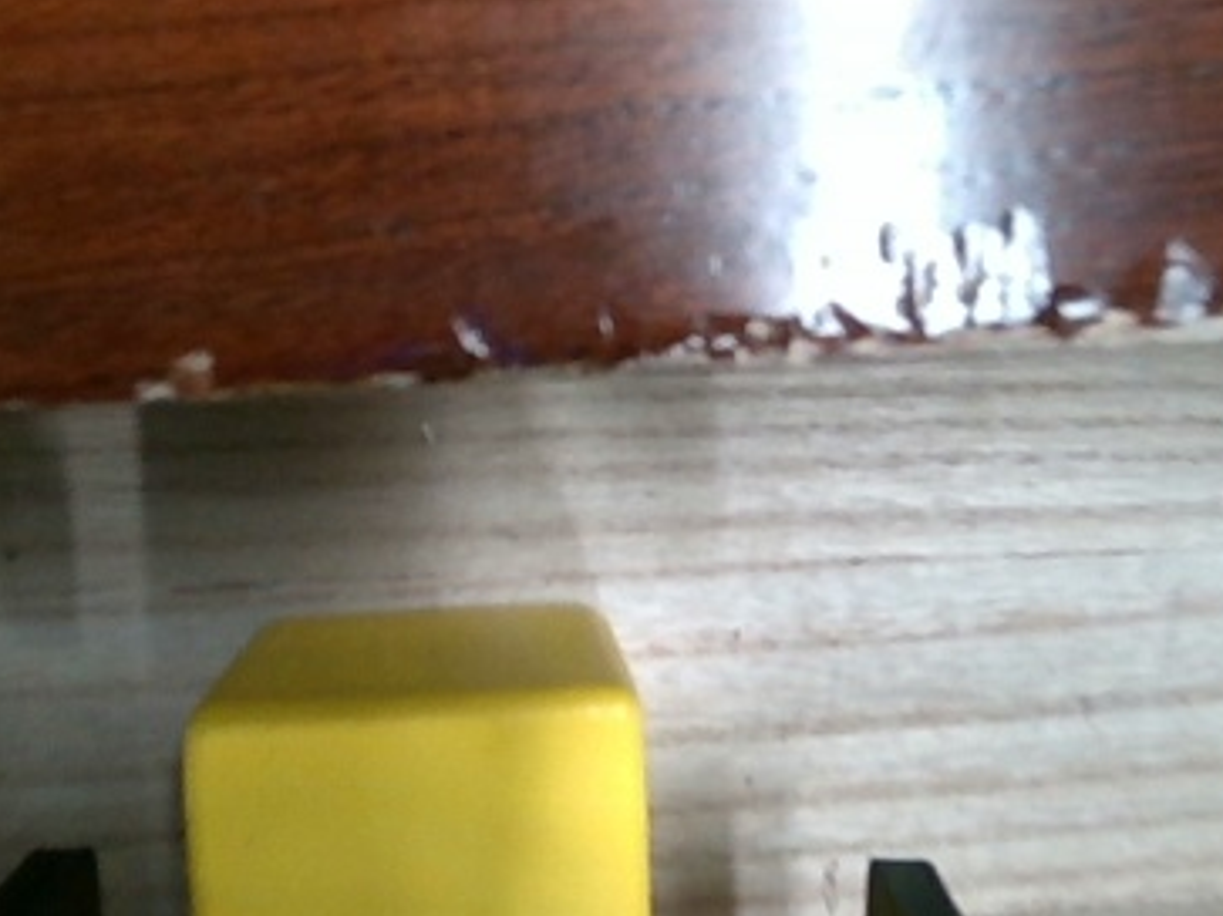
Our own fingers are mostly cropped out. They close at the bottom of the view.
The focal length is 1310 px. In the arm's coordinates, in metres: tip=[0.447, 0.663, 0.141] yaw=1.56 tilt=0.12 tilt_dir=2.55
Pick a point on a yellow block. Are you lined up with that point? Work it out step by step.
Yellow block: at (412, 782)
Where the gripper would land: (495, 890)
Offset right in the image ≈ -0.009 m
Offset up in the image ≈ 0.022 m
Image right, in the arm's axes = (cos(yaw), sin(yaw)) = (cos(1.56), sin(1.56)) = (0.011, 1.000)
Image up, in the arm's axes = (-sin(yaw), cos(yaw)) = (-1.000, 0.011)
Move = offset right * image right + offset up * image up = -0.009 * (0.011, 1.000) + 0.022 * (-1.000, 0.011) = (-0.022, -0.009) m
New position = tip + move = (0.447, 0.663) + (-0.022, -0.009) = (0.425, 0.654) m
Length of the move = sqrt((-0.022)^2 + (-0.009)^2) = 0.024 m
Lined up (within 0.02 m)? 0.024 >= 0.02, so no
